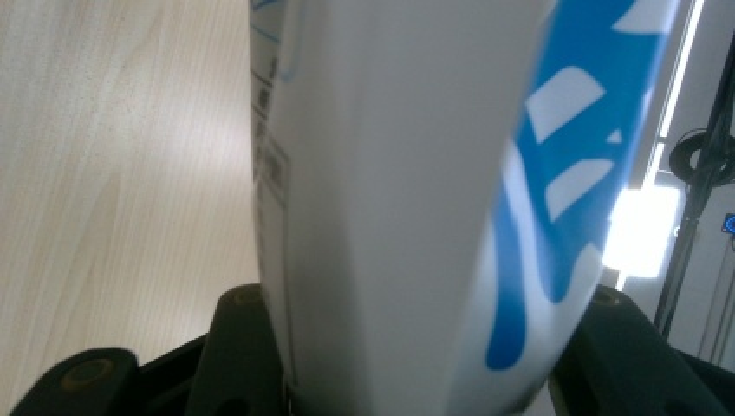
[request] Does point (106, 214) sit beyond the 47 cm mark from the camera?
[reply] no
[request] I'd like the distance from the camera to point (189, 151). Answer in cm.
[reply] 25.2 cm.
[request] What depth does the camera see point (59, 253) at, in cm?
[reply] The depth is 16.4 cm.
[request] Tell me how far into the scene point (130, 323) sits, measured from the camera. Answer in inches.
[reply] Around 8.9 in.
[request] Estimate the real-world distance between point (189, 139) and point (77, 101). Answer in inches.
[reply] Straight line: 3.7 in.
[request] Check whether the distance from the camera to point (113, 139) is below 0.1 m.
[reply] no
